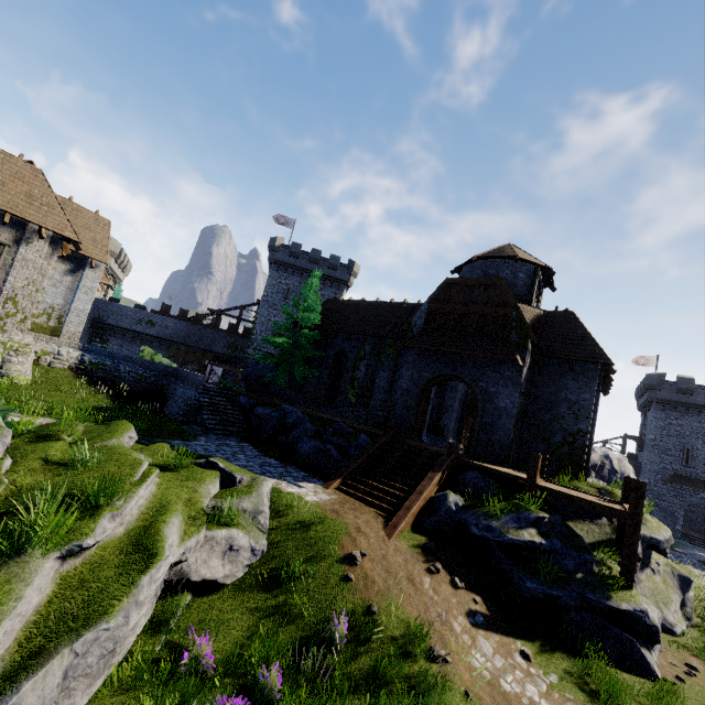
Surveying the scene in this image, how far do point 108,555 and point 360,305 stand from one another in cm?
2325

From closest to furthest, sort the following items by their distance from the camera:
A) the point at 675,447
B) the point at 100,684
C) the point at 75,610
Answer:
1. the point at 75,610
2. the point at 100,684
3. the point at 675,447

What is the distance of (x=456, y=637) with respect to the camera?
8.32m

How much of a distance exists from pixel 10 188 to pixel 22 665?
845 inches

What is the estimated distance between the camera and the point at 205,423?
696 inches

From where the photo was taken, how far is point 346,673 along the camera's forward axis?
6.79 m

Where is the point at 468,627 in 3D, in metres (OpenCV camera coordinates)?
(2.89, 6.84, 8.77)

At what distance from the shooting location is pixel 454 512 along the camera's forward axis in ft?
38.1

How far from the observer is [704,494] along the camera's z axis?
36781mm

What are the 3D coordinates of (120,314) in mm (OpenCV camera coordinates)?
(-27073, -4437, 41156)

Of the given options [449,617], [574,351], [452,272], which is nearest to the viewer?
[449,617]

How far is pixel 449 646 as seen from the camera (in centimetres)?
801

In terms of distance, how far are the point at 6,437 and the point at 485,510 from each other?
12.3 metres

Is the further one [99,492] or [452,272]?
[452,272]

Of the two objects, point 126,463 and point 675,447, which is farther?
point 675,447

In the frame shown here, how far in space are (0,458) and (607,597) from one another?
1515cm

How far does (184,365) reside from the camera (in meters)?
42.7

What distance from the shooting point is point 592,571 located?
11000 millimetres

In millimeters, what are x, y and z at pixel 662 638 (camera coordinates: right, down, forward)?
(10556, 9731, 12000)

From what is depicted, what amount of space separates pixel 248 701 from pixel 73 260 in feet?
81.5

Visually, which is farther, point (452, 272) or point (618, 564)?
point (452, 272)

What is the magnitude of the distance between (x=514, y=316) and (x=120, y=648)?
1747cm

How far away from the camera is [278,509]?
1021 cm
